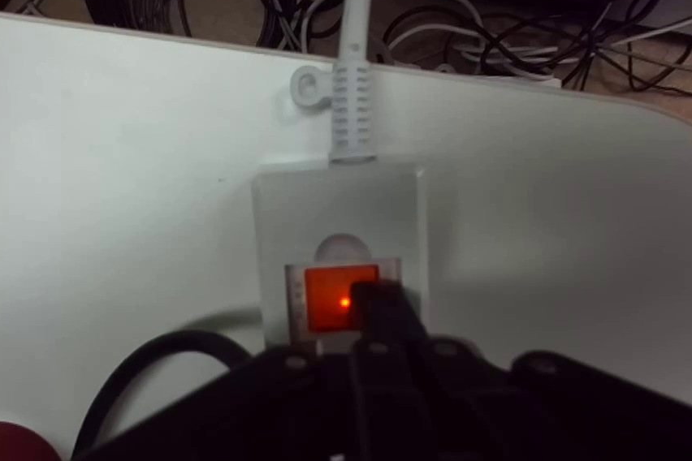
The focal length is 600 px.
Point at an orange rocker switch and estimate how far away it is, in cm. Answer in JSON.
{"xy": [328, 280], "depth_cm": 18.6}
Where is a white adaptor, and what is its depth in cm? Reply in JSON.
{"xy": [339, 215], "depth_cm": 18.4}
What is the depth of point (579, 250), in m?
0.200
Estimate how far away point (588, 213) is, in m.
0.198
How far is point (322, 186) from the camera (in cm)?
18.3
